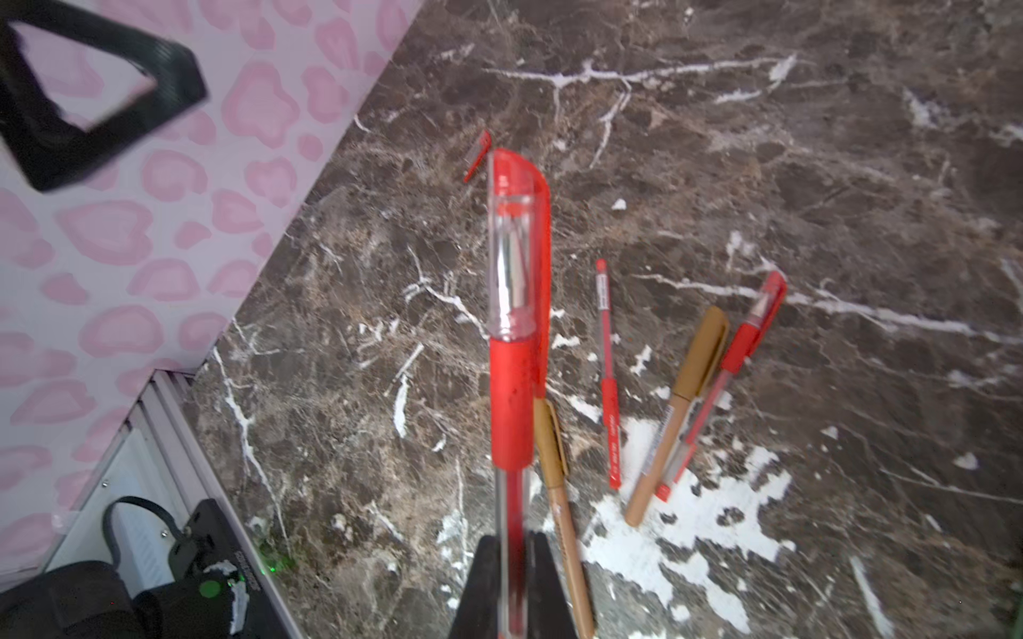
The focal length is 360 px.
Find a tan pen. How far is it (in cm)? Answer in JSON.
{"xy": [708, 340], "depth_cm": 22.5}
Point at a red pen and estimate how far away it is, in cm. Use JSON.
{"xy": [751, 331], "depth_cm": 21.9}
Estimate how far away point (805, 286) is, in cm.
22.2
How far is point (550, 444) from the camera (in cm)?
24.8
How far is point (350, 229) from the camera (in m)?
0.404
